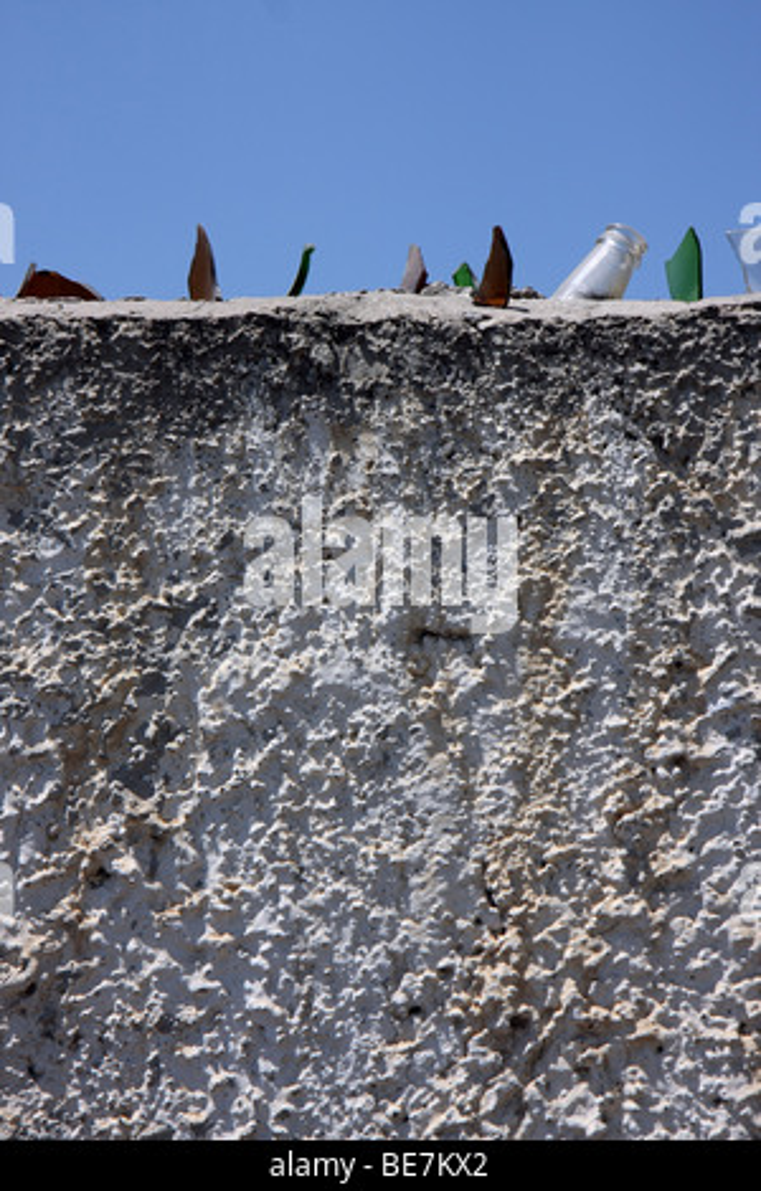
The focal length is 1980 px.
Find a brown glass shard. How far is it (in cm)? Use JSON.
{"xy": [54, 287], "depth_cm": 139.9}
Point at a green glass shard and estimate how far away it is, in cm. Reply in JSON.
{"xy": [686, 269], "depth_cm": 137.9}
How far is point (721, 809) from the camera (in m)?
1.240
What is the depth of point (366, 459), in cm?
128.6
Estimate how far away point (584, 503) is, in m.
1.274
